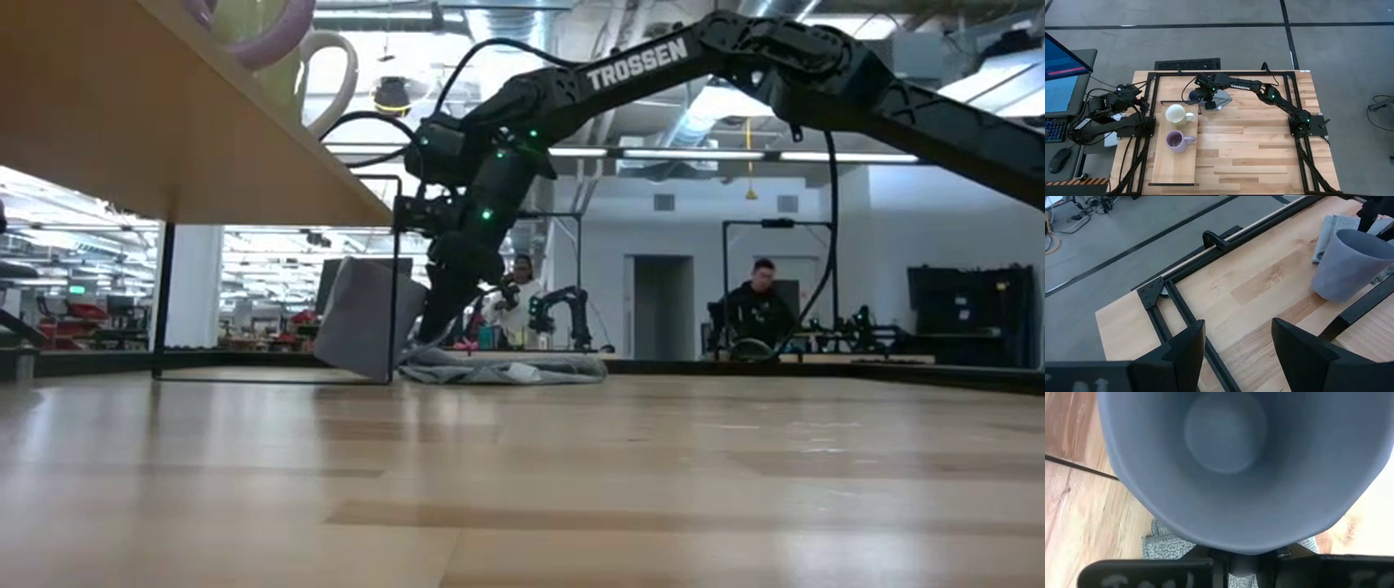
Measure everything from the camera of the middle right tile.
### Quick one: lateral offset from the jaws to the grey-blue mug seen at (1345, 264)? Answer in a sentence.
Lining my fingers up with the grey-blue mug seen at (1345, 264) takes a sideways move of 16.5 centimeters right.

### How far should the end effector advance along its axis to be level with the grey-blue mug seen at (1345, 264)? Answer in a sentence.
Along the tool axis, the grey-blue mug seen at (1345, 264) sits beyond the tool tip by 15.2 centimeters.

